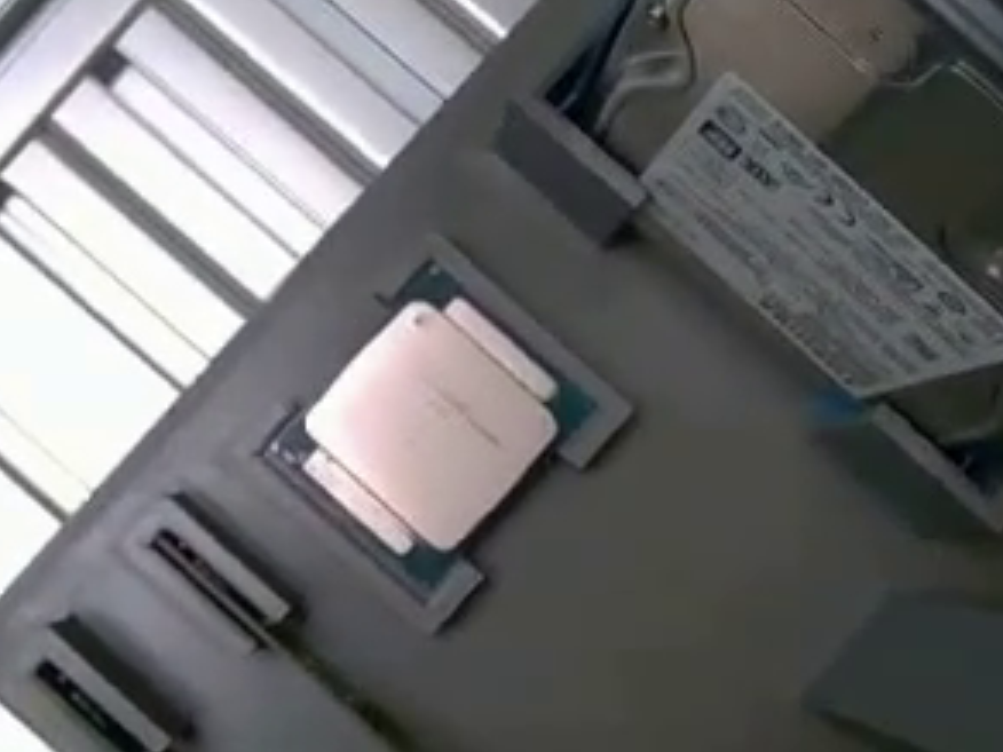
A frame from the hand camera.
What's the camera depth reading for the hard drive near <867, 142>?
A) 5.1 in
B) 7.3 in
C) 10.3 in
B
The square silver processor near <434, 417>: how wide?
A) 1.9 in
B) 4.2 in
A
